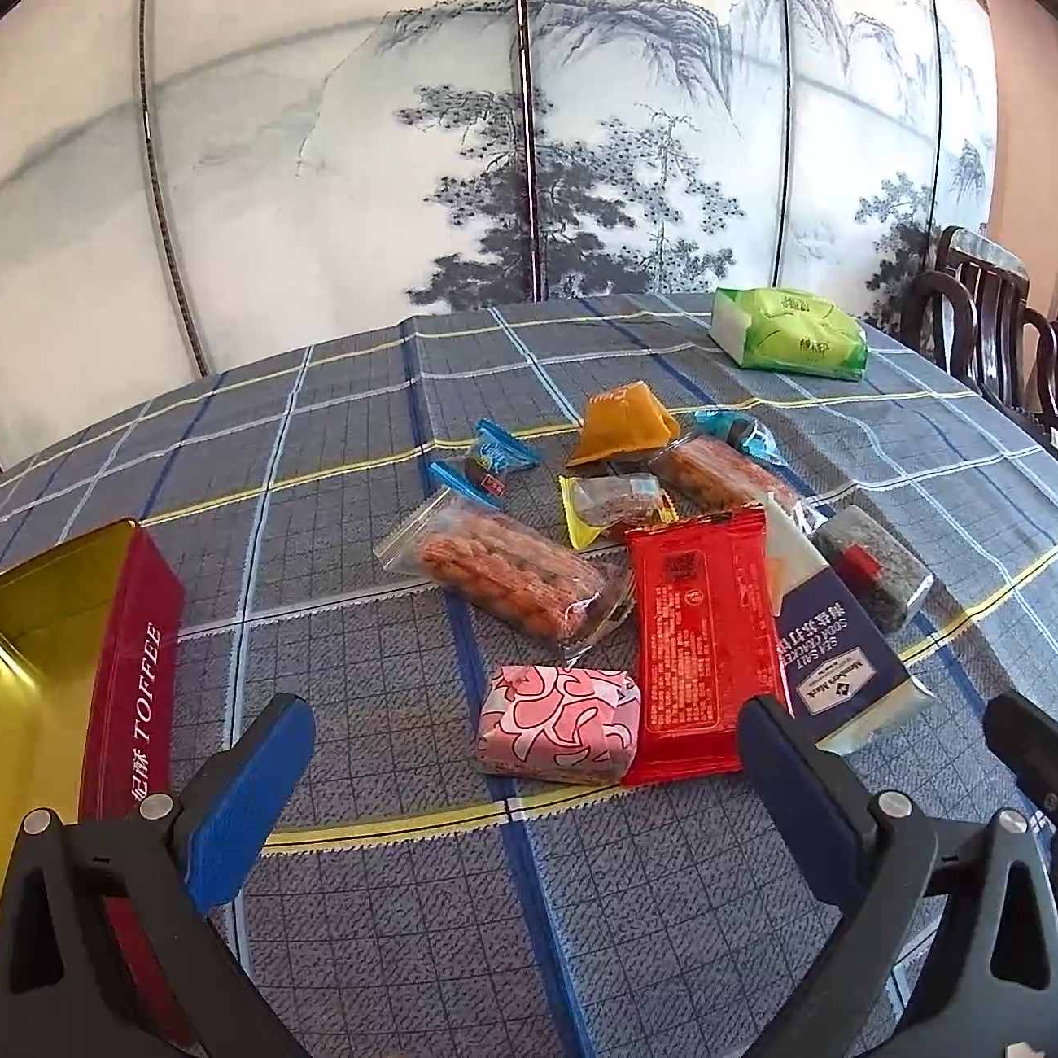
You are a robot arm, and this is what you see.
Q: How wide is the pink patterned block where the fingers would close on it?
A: approx. 1.9 in
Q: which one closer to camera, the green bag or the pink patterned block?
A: the pink patterned block
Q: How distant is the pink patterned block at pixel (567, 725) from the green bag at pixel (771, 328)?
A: approx. 14.8 in
